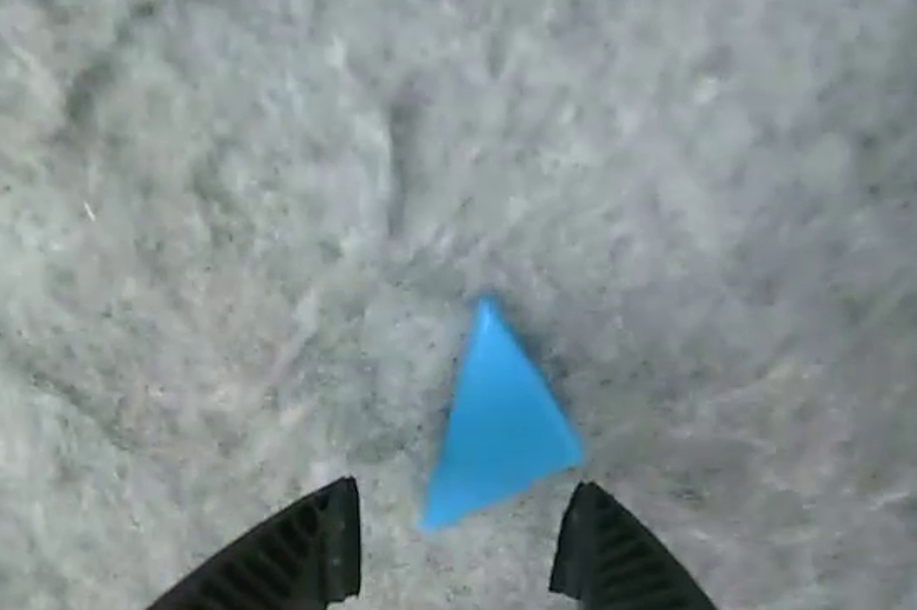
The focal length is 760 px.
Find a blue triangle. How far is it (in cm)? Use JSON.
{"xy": [498, 425], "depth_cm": 13.7}
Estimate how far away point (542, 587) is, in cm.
15.8
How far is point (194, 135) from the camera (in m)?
0.119
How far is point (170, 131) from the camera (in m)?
0.119
